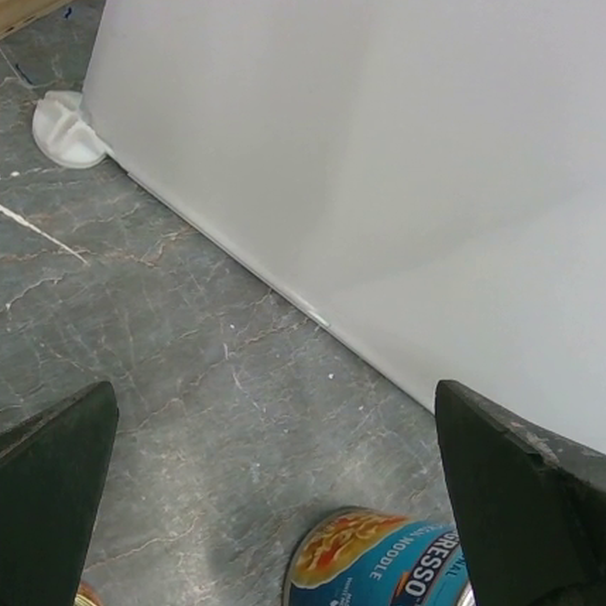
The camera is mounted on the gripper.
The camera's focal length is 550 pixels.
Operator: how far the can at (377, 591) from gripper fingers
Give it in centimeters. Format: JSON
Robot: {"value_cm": 11}
